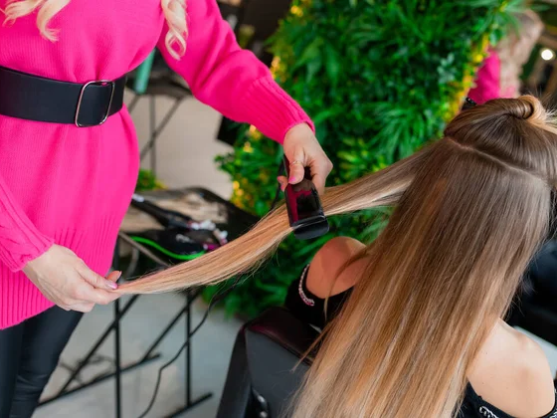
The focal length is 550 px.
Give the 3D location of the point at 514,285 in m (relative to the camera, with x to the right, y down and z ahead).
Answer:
(0.38, 0.12, 0.86)

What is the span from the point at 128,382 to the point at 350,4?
60.7 inches

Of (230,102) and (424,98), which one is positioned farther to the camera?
(424,98)

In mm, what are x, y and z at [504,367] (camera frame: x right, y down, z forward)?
(364, 255, 875)

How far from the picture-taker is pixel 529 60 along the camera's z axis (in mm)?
5115

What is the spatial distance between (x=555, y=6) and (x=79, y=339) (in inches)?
172

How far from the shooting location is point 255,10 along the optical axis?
93.3 inches

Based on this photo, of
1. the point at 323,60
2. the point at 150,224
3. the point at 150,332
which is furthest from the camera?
the point at 150,332

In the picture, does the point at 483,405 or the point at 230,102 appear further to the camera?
the point at 230,102

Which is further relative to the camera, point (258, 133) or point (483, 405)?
point (258, 133)

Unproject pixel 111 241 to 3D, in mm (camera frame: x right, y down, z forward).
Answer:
(-340, 66, 1115)

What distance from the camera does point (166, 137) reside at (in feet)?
15.2

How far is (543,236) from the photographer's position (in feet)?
2.84

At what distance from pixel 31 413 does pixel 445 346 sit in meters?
0.97

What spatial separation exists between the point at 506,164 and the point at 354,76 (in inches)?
46.8

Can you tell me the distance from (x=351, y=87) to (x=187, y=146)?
2809 millimetres

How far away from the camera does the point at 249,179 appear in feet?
7.42

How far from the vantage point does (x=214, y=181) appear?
396 cm

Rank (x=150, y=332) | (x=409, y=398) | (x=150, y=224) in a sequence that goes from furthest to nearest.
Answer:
1. (x=150, y=332)
2. (x=150, y=224)
3. (x=409, y=398)

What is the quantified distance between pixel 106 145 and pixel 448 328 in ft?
2.16

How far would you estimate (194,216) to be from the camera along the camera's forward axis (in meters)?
1.72

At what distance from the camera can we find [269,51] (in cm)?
219

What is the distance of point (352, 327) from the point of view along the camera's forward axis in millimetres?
884
